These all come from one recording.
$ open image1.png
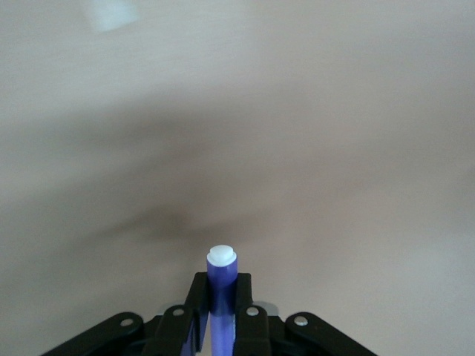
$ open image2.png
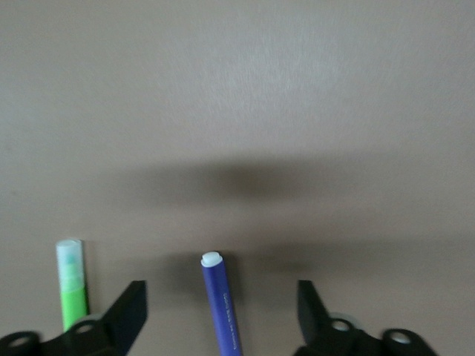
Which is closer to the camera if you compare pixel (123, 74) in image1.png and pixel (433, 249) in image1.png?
Pixel (123, 74) in image1.png
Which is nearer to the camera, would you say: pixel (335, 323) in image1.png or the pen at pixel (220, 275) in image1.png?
The pen at pixel (220, 275) in image1.png
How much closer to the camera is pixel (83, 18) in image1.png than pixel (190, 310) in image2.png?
0.029m
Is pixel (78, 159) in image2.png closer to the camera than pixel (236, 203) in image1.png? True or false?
True
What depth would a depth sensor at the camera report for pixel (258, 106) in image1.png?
0.232m
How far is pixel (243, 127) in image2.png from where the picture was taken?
0.188m
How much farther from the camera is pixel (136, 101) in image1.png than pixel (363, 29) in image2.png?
0.032m
